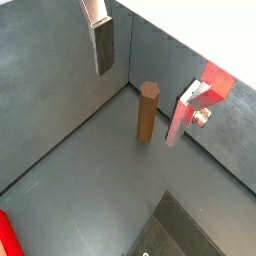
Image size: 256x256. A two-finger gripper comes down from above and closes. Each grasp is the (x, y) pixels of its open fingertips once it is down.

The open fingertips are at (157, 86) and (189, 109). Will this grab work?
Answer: No

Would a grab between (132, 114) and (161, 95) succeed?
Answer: Yes

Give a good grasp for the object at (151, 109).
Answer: [[133, 102], [163, 109]]

